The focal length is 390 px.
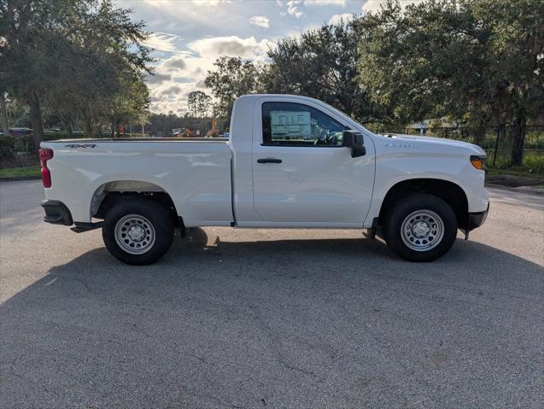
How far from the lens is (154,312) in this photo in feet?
12.4

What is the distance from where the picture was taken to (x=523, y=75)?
13.6m

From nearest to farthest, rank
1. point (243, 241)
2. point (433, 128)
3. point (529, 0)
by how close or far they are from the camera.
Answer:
point (243, 241) < point (529, 0) < point (433, 128)

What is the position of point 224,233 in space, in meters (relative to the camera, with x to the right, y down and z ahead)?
(-0.81, 0.49, 6.63)

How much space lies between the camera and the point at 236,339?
3.28m

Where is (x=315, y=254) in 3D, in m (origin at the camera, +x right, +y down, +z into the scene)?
(0.61, 0.69, 5.46)

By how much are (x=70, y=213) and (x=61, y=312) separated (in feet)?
5.34

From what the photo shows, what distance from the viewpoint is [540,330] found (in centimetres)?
335

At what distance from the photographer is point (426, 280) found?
4457mm

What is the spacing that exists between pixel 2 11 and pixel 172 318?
20.2m

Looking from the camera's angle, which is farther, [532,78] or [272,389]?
[532,78]

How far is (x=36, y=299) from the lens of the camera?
13.5 ft

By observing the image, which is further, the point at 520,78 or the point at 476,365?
the point at 520,78

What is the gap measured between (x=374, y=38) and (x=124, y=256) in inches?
664

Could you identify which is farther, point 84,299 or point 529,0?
point 529,0

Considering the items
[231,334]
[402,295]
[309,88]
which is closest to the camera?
[231,334]

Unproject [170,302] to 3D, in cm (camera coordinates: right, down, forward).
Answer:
(-103, 100, 399)

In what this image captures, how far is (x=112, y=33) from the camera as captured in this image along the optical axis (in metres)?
22.2

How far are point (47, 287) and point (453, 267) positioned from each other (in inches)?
189

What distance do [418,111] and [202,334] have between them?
18344mm

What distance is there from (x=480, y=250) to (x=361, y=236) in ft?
5.54

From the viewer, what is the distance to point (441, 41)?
15.6 meters

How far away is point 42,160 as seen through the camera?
4988 mm
